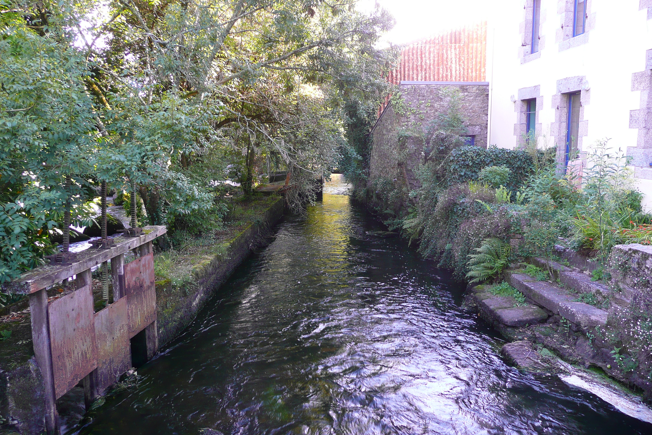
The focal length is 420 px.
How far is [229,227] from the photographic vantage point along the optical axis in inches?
460

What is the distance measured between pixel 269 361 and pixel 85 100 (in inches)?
154

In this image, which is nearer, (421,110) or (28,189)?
(28,189)

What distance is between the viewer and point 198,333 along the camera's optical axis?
22.2ft

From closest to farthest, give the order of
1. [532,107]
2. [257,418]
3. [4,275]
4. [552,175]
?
[4,275], [257,418], [552,175], [532,107]

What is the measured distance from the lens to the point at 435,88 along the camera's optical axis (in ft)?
44.7

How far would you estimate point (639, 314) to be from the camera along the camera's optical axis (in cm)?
423

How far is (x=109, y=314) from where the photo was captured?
16.3ft

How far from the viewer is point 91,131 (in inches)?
177

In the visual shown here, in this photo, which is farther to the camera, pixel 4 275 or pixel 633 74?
pixel 633 74

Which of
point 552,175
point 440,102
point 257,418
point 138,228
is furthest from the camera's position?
point 440,102

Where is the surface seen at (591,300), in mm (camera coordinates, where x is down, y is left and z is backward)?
(1122, -3575, -5660)

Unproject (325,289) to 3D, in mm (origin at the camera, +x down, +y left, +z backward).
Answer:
(1487, 15, -8641)

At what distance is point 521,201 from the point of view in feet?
29.9

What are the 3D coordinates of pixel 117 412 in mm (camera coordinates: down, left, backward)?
(2136, 2280, -4602)

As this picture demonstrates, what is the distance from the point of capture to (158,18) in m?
8.92

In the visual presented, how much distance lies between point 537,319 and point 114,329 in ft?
18.9

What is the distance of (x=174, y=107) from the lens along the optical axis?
5109 millimetres

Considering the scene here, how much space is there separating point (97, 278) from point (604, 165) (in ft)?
27.9

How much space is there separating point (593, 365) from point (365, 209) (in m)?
15.2

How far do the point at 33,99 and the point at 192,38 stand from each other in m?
4.29

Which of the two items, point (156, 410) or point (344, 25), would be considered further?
point (344, 25)

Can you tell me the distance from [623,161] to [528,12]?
532 cm
